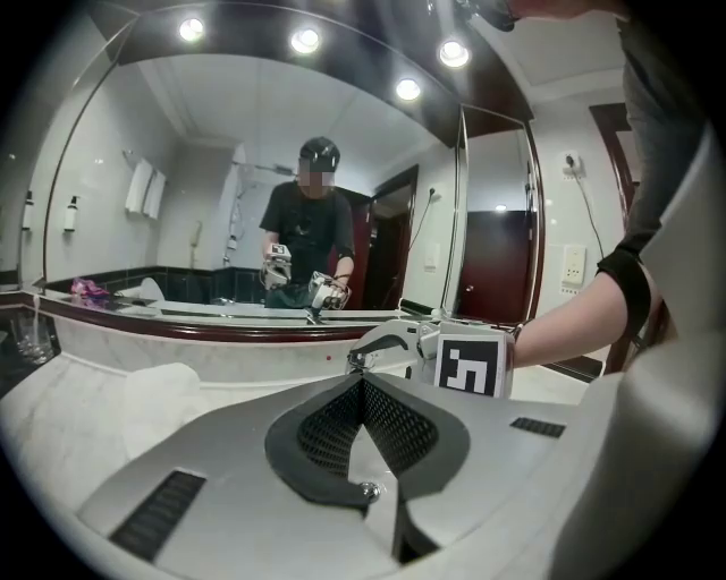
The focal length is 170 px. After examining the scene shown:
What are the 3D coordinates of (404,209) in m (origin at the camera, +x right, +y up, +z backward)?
(0.412, 0.737, -1.476)

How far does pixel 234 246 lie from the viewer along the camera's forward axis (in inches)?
69.56

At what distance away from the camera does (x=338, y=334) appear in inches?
14.65

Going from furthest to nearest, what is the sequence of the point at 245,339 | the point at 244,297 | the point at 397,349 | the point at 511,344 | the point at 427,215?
the point at 244,297 → the point at 427,215 → the point at 397,349 → the point at 245,339 → the point at 511,344

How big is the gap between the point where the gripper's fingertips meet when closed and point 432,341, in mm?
80

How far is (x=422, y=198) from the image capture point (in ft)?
3.686

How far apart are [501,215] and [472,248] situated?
19.30 inches

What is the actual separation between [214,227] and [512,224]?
2.875 m

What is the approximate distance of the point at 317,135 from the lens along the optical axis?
44.68 inches

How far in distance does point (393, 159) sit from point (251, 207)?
169.6 centimetres

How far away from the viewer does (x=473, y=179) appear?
4.053 feet

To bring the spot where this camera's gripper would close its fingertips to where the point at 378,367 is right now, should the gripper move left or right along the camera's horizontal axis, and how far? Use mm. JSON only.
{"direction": "right", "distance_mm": 43}

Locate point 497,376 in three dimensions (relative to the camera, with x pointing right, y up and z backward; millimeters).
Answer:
(106, -69, -102)

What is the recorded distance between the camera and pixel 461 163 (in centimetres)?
81.9

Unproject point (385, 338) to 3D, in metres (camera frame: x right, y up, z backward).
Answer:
(0.034, -0.068, -0.224)

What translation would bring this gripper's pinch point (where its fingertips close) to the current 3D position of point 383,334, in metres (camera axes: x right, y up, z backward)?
(0.024, -0.010, -0.115)

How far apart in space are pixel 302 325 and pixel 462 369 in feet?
1.012

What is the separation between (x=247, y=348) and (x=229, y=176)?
1.820m

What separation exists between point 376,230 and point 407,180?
28.30 inches

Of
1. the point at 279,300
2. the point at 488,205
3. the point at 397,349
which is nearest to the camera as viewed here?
the point at 397,349

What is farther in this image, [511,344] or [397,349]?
[397,349]

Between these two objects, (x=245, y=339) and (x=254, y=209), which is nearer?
(x=245, y=339)

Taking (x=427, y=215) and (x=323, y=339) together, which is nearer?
(x=323, y=339)

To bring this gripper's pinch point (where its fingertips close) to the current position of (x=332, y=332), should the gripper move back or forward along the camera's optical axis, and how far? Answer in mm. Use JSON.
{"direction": "forward", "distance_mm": 257}

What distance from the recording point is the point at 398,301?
1.280 m

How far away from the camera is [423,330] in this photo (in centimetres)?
18.4

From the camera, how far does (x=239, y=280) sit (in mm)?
1953
